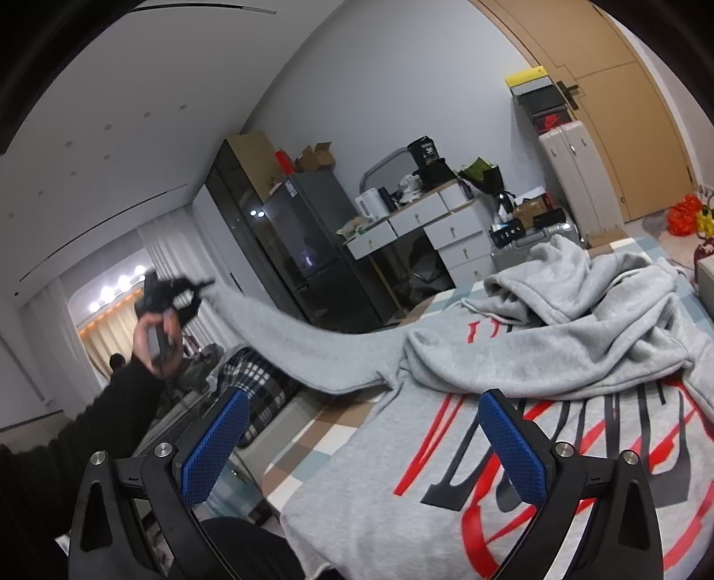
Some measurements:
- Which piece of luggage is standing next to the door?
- A pale upright suitcase is standing next to the door.
- distance camera the sleeve located at (303,343)
- about 49.5 cm
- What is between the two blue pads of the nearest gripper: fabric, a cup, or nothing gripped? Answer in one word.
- Nothing
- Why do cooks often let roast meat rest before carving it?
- Resting helps the meat keep more of its juices when it is cut.
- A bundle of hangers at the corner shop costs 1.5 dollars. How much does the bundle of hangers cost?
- 1.5 dollars
- How far is the point at (418,137) from me, looking through this camera?
- about 166.9 cm
- Say the depth of the large grey sweatshirt located at (454,461).
- about 24.4 cm
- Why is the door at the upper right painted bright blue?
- The door isn't blue; it is a tan, light-brown colour.
